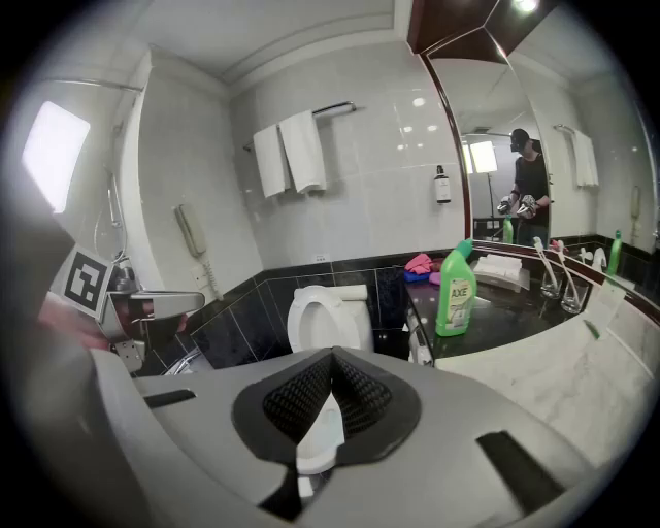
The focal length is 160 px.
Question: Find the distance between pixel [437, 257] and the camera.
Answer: About 67 cm

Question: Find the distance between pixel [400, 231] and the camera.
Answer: About 69 cm

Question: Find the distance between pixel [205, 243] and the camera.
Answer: About 54 cm

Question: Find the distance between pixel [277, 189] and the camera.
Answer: About 66 cm

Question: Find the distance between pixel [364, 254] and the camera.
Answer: About 77 cm

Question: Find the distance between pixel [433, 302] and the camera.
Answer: About 46 cm

